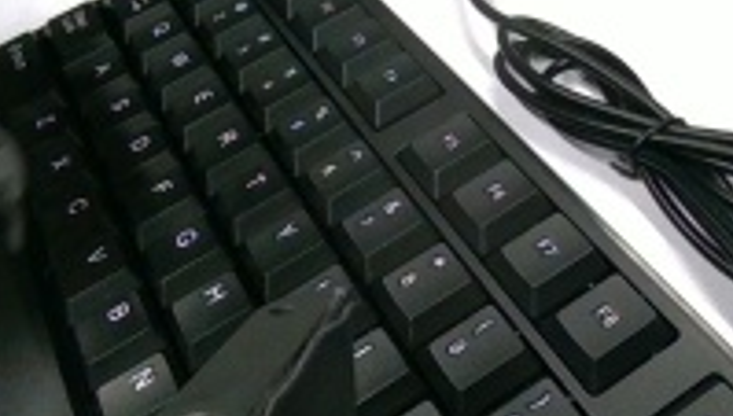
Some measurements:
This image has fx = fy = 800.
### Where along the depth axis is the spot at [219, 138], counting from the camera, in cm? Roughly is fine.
20 centimetres

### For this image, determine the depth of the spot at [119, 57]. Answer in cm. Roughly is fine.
24 centimetres

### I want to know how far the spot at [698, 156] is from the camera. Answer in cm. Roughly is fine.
17 centimetres

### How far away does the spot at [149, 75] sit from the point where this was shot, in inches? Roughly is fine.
9 inches

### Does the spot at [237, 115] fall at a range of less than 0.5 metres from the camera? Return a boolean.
true

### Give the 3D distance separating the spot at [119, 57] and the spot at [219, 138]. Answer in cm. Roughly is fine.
5 centimetres

